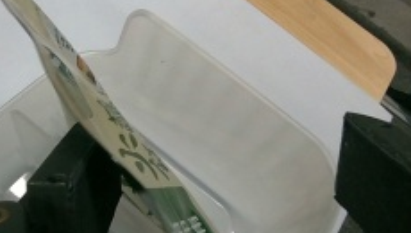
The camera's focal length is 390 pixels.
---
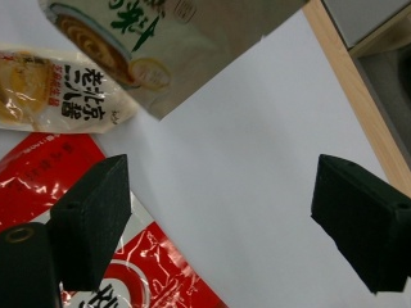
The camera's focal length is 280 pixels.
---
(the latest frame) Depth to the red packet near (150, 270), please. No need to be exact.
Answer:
That's 23cm.
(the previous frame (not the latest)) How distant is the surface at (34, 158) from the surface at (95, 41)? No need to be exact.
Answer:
They're about 9cm apart.
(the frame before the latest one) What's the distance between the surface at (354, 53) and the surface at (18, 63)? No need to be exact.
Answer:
It's about 29cm.
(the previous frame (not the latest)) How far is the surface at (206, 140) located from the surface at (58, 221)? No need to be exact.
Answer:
About 14cm apart.
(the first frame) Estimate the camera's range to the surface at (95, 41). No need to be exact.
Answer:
Roughly 27cm.
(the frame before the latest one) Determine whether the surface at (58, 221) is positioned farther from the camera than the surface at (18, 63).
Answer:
No
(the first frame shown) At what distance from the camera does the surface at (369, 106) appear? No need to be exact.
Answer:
Its depth is about 31cm.
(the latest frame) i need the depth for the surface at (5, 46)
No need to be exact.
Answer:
It's roughly 24cm from the lens.
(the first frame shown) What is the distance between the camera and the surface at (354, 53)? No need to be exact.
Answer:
Its depth is about 37cm.
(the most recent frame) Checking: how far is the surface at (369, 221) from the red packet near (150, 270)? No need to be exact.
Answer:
Roughly 20cm.
